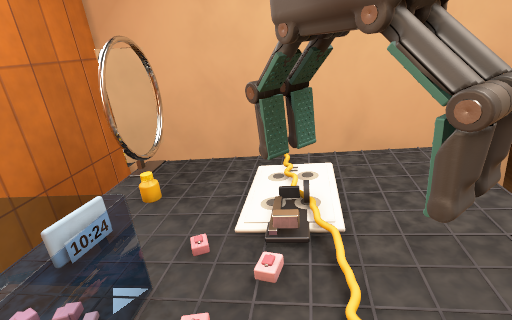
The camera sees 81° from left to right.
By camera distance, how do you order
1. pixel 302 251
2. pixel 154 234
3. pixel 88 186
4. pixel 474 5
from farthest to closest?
pixel 88 186, pixel 474 5, pixel 154 234, pixel 302 251

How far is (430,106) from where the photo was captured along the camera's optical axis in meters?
1.748

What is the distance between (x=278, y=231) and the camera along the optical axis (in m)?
0.688

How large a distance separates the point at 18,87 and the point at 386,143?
1.987 metres

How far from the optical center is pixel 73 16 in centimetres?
176.4

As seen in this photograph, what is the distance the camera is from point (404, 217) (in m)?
0.722

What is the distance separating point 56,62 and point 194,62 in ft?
2.431

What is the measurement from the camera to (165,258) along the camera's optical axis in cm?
68.1

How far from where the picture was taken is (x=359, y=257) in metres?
0.606

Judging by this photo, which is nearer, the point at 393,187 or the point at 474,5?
the point at 393,187

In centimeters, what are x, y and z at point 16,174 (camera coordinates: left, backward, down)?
(109.6, -137.9, 6.6)

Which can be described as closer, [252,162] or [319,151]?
[252,162]

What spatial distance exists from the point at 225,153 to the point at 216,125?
202mm

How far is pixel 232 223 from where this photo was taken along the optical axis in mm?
779

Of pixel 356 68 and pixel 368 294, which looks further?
pixel 356 68

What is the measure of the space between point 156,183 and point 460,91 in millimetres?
928

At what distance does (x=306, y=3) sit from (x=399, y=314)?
1.656ft

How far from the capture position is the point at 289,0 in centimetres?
15.9

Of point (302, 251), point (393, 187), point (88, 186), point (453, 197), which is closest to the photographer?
point (453, 197)

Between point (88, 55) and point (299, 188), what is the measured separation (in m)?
1.732

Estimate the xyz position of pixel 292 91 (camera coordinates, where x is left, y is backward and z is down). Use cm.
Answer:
(-2.8, -22.7, -5.2)

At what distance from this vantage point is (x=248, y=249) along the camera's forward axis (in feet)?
2.220

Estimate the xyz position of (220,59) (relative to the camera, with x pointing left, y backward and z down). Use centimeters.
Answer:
(21.6, -183.6, -61.2)
